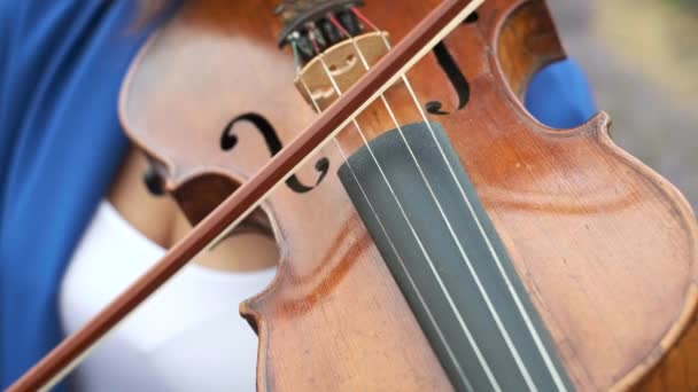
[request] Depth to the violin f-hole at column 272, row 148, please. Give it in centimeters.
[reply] The violin f-hole at column 272, row 148 sits 44.0 cm from the camera.
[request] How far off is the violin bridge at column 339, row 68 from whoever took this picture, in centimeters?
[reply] The violin bridge at column 339, row 68 is at a depth of 42.6 cm.
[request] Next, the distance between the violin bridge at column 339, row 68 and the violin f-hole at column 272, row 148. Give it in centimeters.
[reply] The Euclidean distance from the violin bridge at column 339, row 68 to the violin f-hole at column 272, row 148 measures 4.4 cm.
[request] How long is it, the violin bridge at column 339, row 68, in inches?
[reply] The physical length of the violin bridge at column 339, row 68 comes to roughly 1.6 in.
